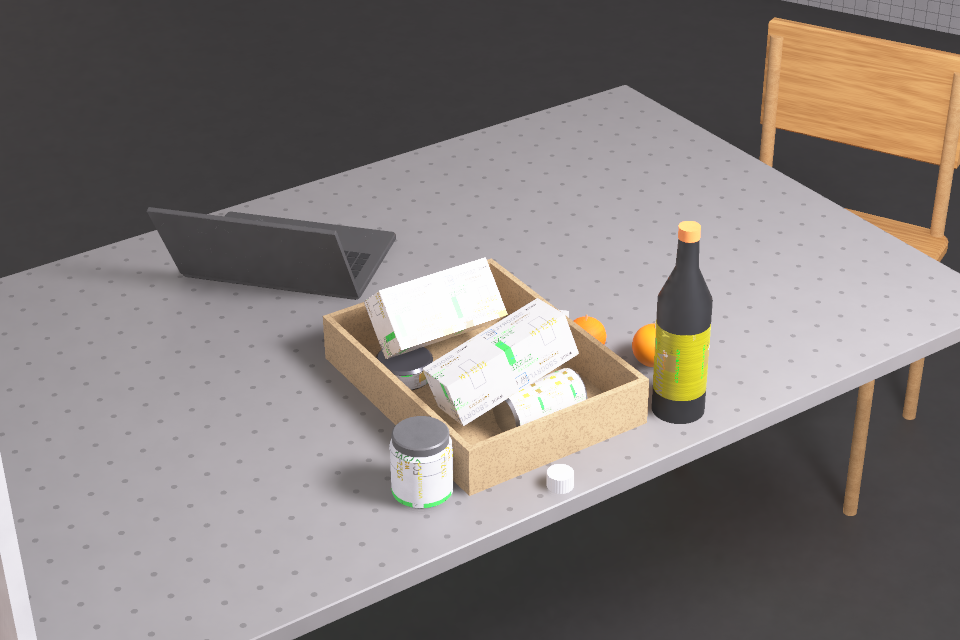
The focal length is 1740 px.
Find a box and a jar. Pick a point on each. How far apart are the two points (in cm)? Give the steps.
Box: pixel (435, 308), depth ≈ 253.5 cm
Jar: pixel (421, 462), depth ≈ 227.2 cm
Gap in the image plane ≈ 20.3 cm
Depth gap = 253.5 - 227.2 = 26.3 cm
Distance = √(gap in the image plane² + depth gap²) = √(20.3² + 26.3²) = 33.2 cm
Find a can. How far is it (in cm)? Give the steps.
Pixel: (540, 399)
Opposite edges: (494, 416), (581, 381)
Size in the image = √((581 - 494)² + (416 - 381)²) = 94 px
Actual size ≈ 13.3 cm
Distance from the camera = focal length × actual size / size in the image = 1740 × 13.3 / 94 = 246.2 cm
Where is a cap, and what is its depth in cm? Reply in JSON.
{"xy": [560, 478], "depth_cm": 233.6}
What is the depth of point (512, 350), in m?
2.390
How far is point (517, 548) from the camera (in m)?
3.464
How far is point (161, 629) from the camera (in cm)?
212.9
